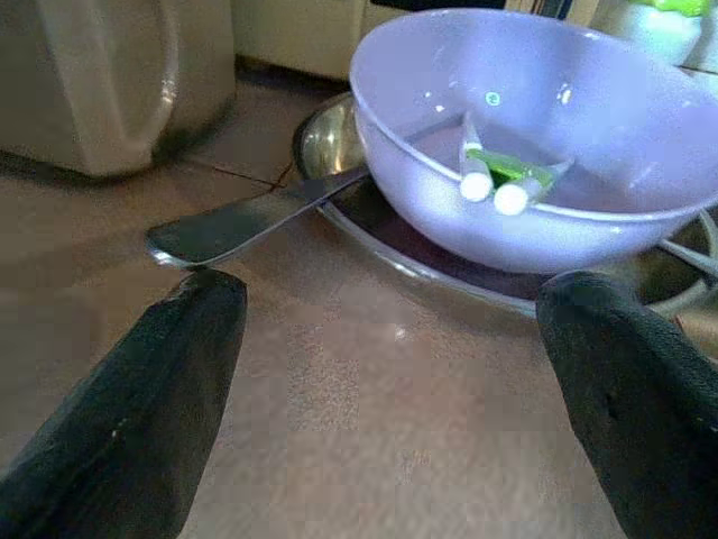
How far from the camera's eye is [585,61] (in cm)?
20.7

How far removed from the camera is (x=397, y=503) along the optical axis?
4.75 inches

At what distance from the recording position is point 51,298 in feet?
0.50

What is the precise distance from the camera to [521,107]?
225mm

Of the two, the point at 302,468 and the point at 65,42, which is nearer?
the point at 302,468

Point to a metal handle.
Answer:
[247,219]

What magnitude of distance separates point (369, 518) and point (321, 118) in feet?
0.58

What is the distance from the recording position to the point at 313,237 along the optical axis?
7.50 inches

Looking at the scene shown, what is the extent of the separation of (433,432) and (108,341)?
107mm

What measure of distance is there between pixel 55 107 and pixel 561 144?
0.715 ft

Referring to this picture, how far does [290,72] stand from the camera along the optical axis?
0.29 m

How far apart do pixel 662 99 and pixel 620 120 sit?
1.8 cm

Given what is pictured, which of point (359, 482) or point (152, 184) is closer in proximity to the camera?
point (359, 482)

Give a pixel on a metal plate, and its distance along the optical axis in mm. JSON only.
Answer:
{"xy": [336, 135], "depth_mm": 225}

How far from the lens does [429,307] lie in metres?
0.17

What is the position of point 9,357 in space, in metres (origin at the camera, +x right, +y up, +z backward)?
(-0.107, -0.027, -0.135)

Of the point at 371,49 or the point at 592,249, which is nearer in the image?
the point at 592,249

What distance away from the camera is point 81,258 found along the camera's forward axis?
167 millimetres

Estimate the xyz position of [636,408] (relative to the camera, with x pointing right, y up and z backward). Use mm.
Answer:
(40, -20, -65)
